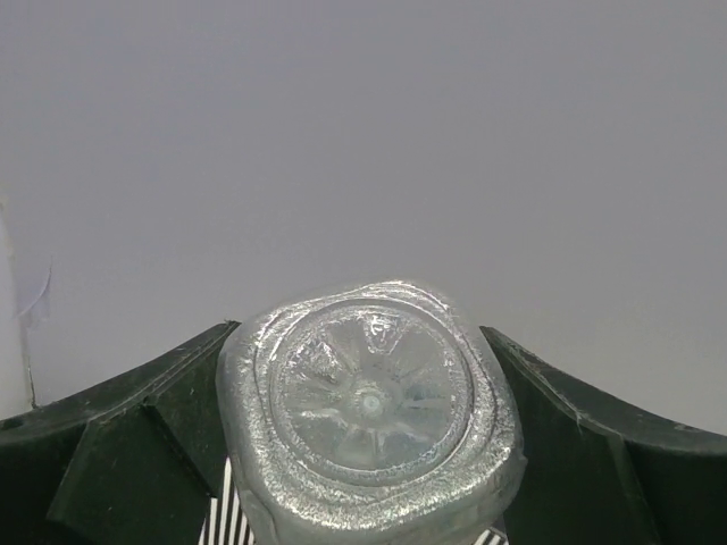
* **measured depth of point (243, 34) (cm):** 36.2
* **straight-line distance point (319, 30) to point (648, 208) (cm):** 33.5
* **more remote of point (3, 117) and point (567, 232):** point (567, 232)
* **point (319, 30) camera range (cm):** 36.3
